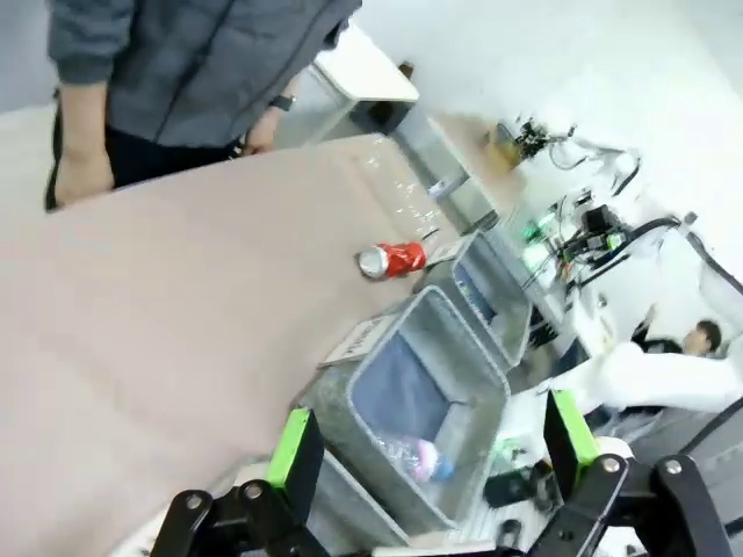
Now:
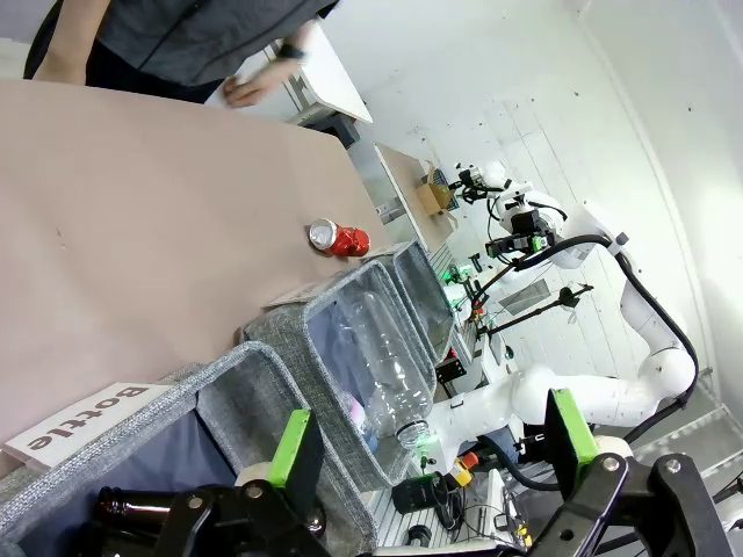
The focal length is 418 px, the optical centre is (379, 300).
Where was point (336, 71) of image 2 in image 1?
[368, 55]
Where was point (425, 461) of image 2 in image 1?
[516, 452]
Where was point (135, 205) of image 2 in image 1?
[165, 310]
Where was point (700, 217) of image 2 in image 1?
out of view
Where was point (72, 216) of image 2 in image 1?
[104, 347]
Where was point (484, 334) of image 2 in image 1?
[574, 288]
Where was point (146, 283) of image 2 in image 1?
[192, 386]
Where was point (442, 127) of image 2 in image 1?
[496, 77]
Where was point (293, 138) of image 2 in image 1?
[328, 157]
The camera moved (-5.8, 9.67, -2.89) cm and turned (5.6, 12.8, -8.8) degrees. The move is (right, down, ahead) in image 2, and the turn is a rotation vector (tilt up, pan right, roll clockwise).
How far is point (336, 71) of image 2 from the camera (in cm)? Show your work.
In image 1: (368, 55)
Lens distortion: too large to triangulate
Depth by eye ≈ 145.7 cm
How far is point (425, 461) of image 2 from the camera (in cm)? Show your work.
In image 1: (516, 452)
Lens distortion: too large to triangulate
Depth by eye ≈ 95.4 cm
